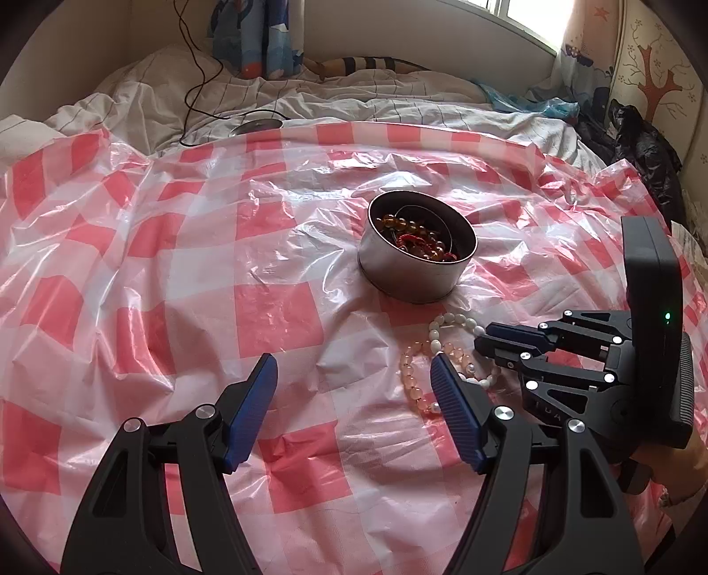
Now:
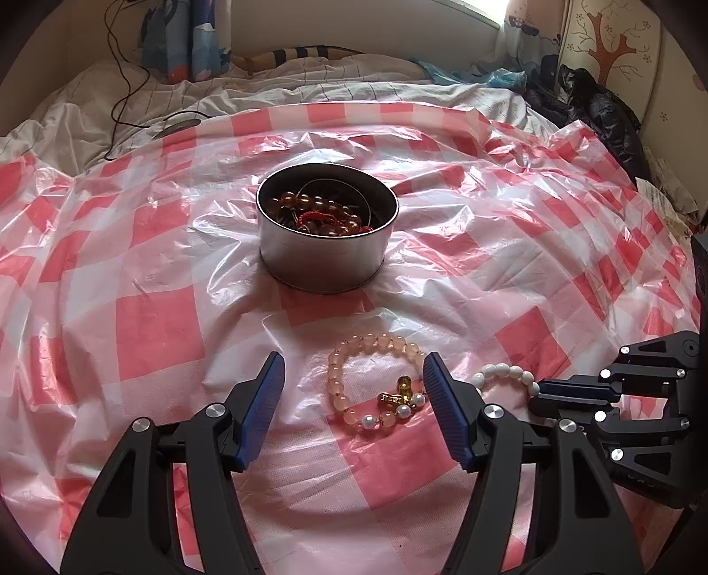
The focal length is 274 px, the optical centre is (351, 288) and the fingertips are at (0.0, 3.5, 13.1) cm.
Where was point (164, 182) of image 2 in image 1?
[262, 181]
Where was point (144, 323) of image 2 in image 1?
[264, 310]
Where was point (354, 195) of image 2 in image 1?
[437, 223]
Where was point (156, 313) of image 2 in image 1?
[275, 302]
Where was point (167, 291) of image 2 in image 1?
[284, 284]
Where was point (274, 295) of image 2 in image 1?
[375, 299]
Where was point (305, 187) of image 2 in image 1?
[401, 210]
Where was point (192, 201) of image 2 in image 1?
[293, 205]
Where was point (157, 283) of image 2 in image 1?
[274, 276]
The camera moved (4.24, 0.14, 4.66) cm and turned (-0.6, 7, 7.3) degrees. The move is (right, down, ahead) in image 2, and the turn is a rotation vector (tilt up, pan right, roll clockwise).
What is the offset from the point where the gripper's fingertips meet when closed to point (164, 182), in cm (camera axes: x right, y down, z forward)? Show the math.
In image 1: (262, 181)
Lens distortion: too large to triangulate
Depth by eye ~ 21.5 cm
Right of the camera ~ -19.0 cm
Down from the camera ~ -10.8 cm
Offset = (right, down, depth) - fingertips = (-19.0, -10.8, 21.5) - (0.0, 3.5, 13.1) = (-19.0, -14.3, 8.4) cm
Is that point where the fingertips would close? no
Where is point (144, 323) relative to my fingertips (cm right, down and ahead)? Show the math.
In image 1: (264, 310)
Lens distortion: too large to triangulate
Depth by eye ~ 12.5 cm
Right of the camera ~ -12.1 cm
Down from the camera ~ 2.1 cm
Offset = (right, down, depth) - fingertips = (-12.1, 2.1, 12.5) - (0.0, 3.5, 13.1) = (-12.1, -1.4, -0.6) cm
Is that point where the fingertips would close? no
